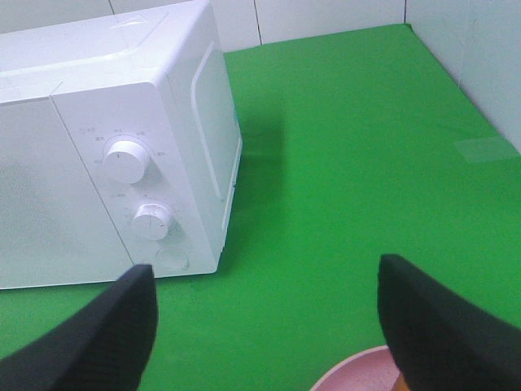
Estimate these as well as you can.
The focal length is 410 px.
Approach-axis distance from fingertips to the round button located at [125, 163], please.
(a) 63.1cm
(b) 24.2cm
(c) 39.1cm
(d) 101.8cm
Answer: (b)
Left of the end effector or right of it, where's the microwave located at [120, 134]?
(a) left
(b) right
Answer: (a)
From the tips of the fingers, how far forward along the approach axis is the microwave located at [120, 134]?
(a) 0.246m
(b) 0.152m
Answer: (a)
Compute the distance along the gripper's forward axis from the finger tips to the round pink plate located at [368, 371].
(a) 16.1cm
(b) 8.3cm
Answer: (a)
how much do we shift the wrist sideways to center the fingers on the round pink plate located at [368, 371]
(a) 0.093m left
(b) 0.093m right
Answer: (b)
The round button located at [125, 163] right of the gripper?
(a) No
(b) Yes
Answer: (a)
